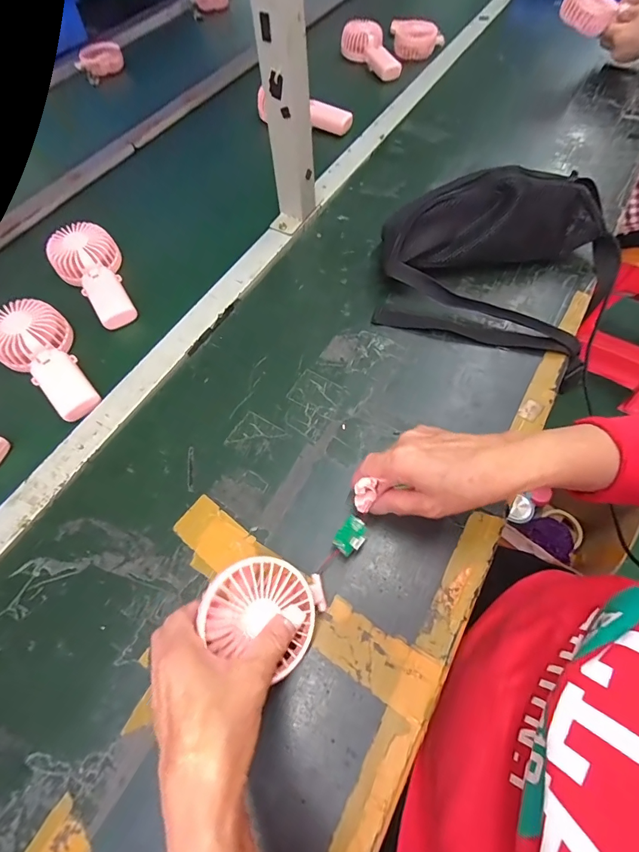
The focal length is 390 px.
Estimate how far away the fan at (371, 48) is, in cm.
78.3
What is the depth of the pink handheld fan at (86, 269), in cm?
51.9
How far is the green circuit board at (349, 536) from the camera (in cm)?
33.9
